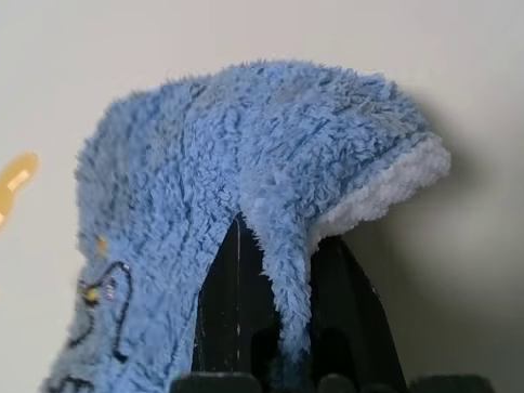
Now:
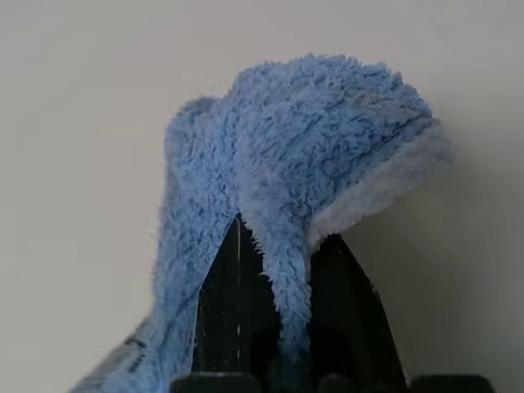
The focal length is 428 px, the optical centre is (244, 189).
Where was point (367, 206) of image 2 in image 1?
moved
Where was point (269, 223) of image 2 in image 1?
moved
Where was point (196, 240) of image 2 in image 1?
moved
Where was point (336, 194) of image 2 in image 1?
moved
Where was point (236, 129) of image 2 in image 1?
moved
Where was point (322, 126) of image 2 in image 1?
moved
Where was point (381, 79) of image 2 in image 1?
moved
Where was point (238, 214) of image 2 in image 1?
moved
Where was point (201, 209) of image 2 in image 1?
moved
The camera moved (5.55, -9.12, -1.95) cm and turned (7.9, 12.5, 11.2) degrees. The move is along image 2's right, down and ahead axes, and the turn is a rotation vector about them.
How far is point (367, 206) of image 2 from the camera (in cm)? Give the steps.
In image 1: it moved, so can't triangulate
Depth ≈ 10.0 cm
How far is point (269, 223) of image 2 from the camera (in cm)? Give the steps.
In image 1: it moved, so can't triangulate
Depth ≈ 9.2 cm
